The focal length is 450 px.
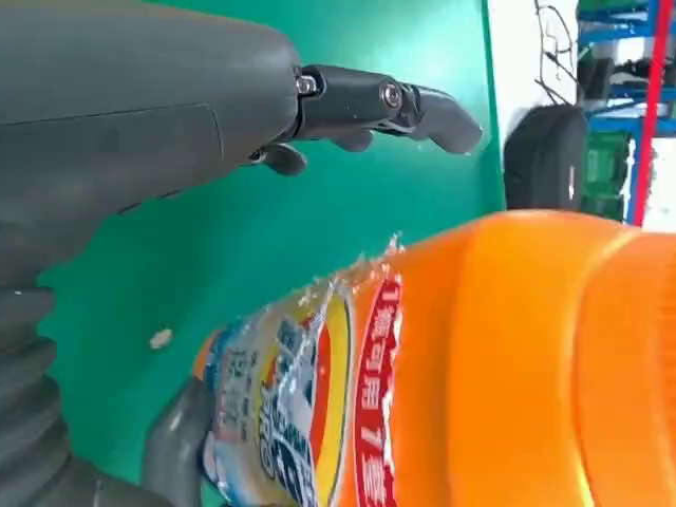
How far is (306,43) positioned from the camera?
1.308 ft

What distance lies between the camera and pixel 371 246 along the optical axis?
0.511m

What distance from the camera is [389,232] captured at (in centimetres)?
53.8

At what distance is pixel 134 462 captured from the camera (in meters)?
0.310
